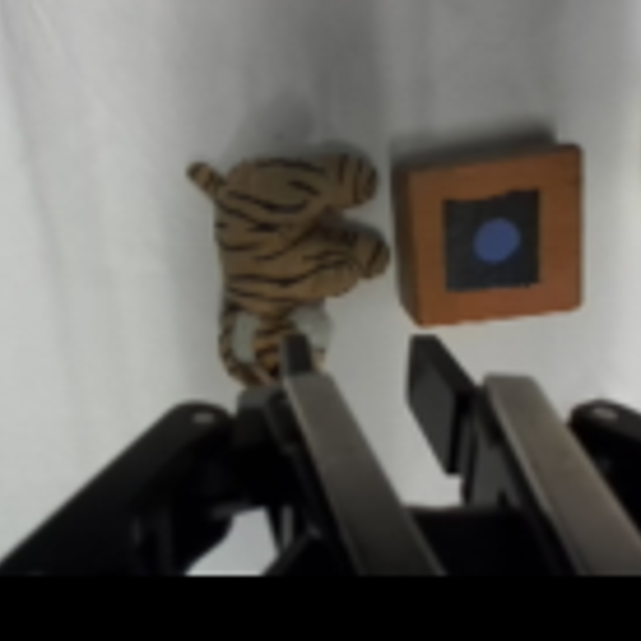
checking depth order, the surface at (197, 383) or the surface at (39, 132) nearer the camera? surface at (39, 132)
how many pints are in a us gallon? 8 pints
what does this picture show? a robot gripper reaches over a pale surface with a striped tiger plush toy and a square wooden block on it.
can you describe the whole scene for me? a black and metallic gripper is in the foreground, pointing towards a white surface. a tan plush with black stripes lies on the left, and an orange-brown wooden block with a dark square and a blue dot sits on the right.
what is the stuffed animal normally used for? playing or cuddling
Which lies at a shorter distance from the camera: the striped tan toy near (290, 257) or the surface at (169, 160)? striped tan toy near (290, 257)
